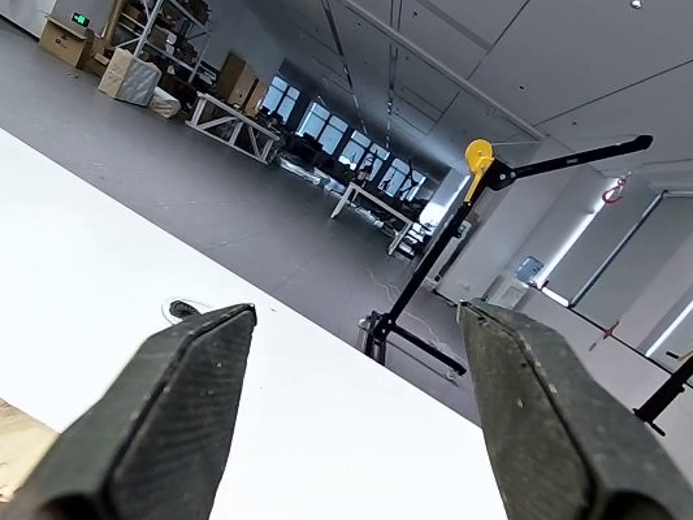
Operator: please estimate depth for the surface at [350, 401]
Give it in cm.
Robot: About 35.9 centimetres.
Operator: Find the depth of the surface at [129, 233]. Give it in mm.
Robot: About 422 millimetres.
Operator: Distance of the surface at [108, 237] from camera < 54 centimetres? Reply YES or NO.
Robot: YES.
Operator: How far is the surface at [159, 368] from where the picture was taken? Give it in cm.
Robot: About 6.3 centimetres.
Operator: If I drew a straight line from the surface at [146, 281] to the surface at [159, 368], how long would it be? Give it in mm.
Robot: About 327 millimetres.
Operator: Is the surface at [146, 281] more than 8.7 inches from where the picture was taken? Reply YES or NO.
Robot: YES.
